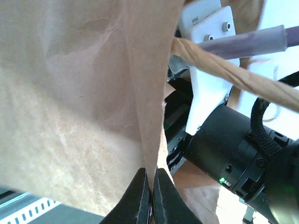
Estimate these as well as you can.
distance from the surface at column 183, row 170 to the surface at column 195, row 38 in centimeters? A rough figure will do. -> roughly 15 cm
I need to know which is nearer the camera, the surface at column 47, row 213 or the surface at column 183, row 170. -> the surface at column 183, row 170
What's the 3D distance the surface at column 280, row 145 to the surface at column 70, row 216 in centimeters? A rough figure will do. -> roughly 47 cm
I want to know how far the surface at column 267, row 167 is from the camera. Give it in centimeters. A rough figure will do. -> roughly 11 cm
